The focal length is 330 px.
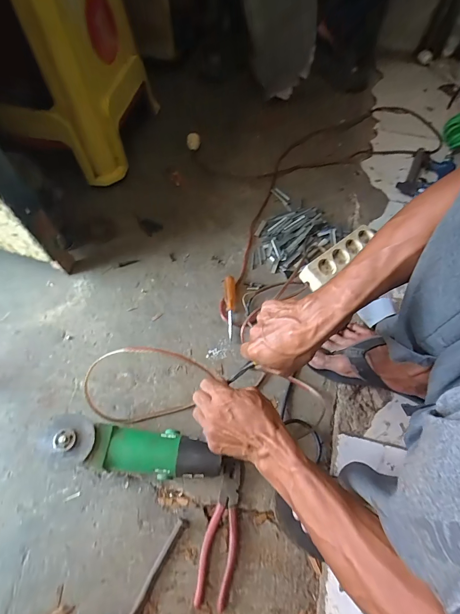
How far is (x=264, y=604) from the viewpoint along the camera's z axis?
0.458 meters

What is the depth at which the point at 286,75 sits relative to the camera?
106.9cm

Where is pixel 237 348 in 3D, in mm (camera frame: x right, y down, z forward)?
(14, 80, 638)

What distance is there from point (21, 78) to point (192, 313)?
0.779m

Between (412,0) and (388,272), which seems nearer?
(388,272)

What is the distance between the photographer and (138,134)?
0.943m

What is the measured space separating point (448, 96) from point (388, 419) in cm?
111.5

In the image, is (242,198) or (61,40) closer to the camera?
(61,40)

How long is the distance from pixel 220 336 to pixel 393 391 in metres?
0.326

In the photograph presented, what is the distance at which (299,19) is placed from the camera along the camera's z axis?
91.0 centimetres

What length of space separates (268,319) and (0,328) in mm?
532

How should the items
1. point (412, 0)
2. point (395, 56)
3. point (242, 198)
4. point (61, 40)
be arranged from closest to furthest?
point (61, 40) < point (242, 198) < point (412, 0) < point (395, 56)

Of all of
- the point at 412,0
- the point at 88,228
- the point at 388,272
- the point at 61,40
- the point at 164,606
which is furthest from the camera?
the point at 412,0

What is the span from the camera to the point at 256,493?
1.697 feet

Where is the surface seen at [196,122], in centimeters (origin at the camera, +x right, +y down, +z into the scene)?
(-11.1, -60.8, 107.7)

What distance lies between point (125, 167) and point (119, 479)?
700 mm

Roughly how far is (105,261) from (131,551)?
0.531 m

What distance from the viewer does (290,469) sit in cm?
36.2

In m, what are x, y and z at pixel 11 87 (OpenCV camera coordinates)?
(-0.578, -0.581, 0.863)

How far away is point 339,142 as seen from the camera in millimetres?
954

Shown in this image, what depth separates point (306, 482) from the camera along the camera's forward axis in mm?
348

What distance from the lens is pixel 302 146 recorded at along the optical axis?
36.66 inches

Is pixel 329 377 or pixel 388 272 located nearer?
pixel 388 272
